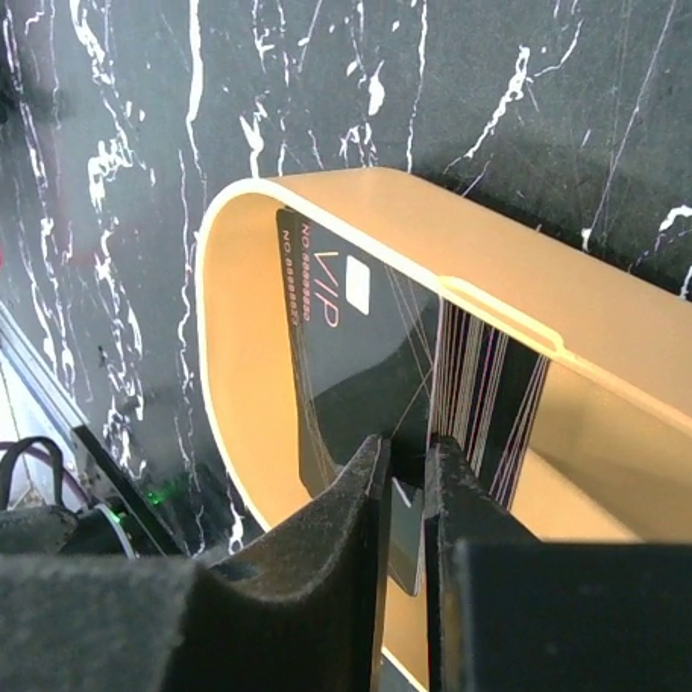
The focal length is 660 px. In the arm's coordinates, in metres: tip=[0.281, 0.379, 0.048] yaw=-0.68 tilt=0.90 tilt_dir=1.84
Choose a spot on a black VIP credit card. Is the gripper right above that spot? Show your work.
Black VIP credit card: at (408, 372)
Going straight down, the gripper lands at: (499, 406)
Error right in the picture ≈ 0.005 m (measured parallel to the ground, though from here the point appears left of the landing spot)
Error up in the picture ≈ 0.021 m
Picture right, in the arm's axes = (cos(yaw), sin(yaw)) = (cos(-0.68), sin(-0.68)) = (0.778, -0.629)
Picture up, in the arm's axes = (-sin(yaw), cos(yaw)) = (0.629, 0.778)
Move = error right * picture right + error up * picture up = 0.005 * (0.778, -0.629) + 0.021 * (0.629, 0.778) = (0.017, 0.013) m
Goal = tip + move = (0.281, 0.379) + (0.017, 0.013) = (0.298, 0.392) m
Distance to move = sqrt(0.017^2 + 0.013^2) = 0.021 m
Lined up (within 0.02 m)? 0.021 >= 0.02, so no
